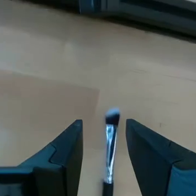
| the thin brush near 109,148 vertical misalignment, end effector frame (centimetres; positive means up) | -3 |
